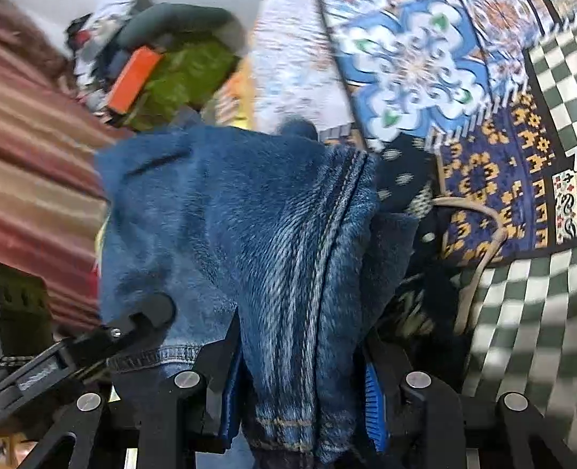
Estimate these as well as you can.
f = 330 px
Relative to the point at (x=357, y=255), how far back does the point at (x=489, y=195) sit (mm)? 73 millimetres
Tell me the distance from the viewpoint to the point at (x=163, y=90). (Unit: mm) 1169 millimetres
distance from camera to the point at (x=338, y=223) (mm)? 92 millimetres
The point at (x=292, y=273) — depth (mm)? 88 millimetres
